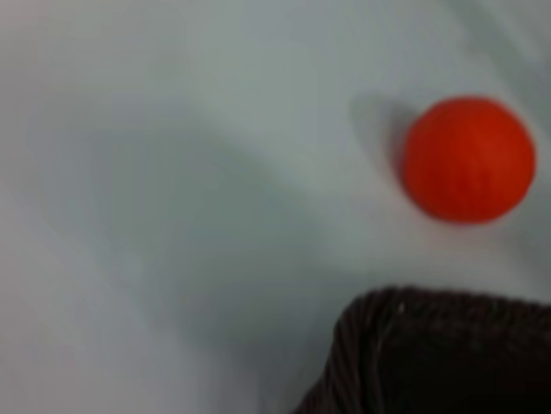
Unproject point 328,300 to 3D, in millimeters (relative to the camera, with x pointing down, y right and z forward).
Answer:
(48, 27, 363)

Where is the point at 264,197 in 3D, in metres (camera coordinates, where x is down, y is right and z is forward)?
(-0.005, -0.006, 0.378)

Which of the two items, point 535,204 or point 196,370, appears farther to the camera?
point 535,204

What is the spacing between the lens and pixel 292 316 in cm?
34.7

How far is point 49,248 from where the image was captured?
0.308 meters

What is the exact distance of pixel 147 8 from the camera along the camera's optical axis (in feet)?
1.385

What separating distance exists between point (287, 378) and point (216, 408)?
0.040m

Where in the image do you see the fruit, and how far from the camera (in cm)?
(470, 160), 38.6 cm

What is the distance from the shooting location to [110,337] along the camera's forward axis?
298mm

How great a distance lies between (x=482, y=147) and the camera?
384 mm

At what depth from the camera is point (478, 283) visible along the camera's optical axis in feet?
1.398

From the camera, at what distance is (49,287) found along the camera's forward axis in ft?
0.977

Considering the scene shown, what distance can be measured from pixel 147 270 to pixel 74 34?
0.145 meters

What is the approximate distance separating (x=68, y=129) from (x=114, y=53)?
0.064 m

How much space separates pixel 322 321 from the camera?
1.165 feet

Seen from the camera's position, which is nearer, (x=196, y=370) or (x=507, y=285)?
(x=196, y=370)

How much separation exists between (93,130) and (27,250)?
0.077 m
